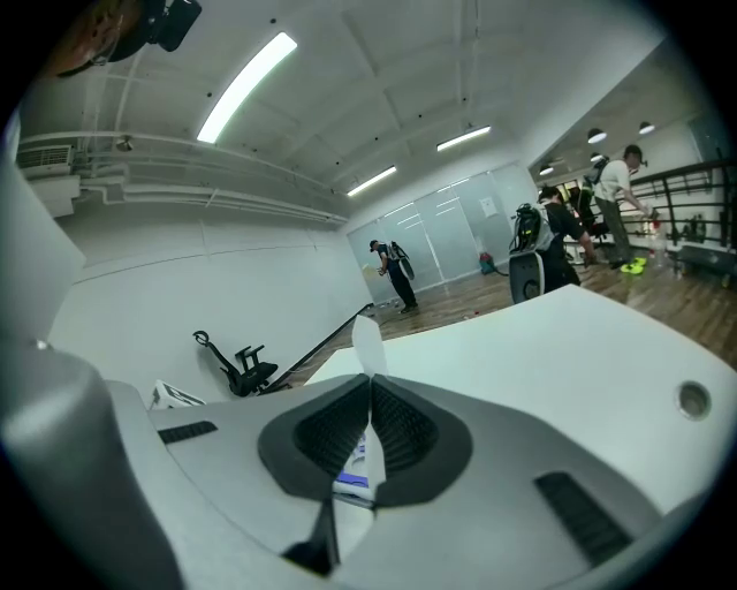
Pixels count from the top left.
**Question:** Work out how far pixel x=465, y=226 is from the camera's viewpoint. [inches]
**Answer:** About 152.3 inches from the camera.

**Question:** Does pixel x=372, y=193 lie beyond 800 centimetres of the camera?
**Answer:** no

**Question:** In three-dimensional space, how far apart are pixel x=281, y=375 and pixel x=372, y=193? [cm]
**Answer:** Best guess: 488.2 centimetres.

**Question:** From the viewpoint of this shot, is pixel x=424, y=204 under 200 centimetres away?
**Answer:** no

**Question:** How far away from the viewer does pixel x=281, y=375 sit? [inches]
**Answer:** About 93.3 inches.

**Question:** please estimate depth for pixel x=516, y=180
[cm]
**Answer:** I'd say 305.2 centimetres.

